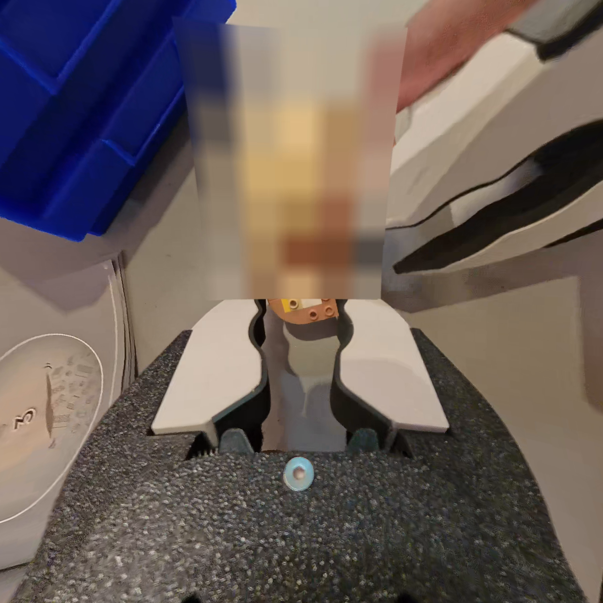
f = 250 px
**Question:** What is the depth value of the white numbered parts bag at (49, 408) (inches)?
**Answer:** 6.3 inches.

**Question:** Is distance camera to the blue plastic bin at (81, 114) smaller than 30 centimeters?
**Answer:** Yes.

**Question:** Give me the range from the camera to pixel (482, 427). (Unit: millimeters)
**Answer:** 62 millimeters.

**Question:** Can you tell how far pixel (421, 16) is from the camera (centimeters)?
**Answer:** 7.0 centimeters.

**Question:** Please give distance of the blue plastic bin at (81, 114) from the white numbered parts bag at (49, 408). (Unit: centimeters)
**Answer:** 17.6 centimeters.

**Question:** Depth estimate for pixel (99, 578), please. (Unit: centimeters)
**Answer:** 3.8 centimeters.

